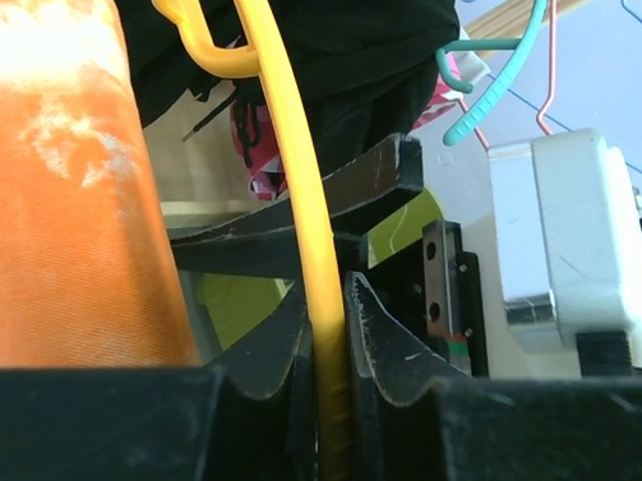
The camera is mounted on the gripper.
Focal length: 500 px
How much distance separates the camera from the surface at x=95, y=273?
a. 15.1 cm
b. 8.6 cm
a
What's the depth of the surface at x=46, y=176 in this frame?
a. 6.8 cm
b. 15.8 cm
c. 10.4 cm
b
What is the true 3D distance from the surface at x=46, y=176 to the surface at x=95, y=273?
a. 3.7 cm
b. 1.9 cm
a
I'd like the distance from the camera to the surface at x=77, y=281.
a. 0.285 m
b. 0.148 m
b
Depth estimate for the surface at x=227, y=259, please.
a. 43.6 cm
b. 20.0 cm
b
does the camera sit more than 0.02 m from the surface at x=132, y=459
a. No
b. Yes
b
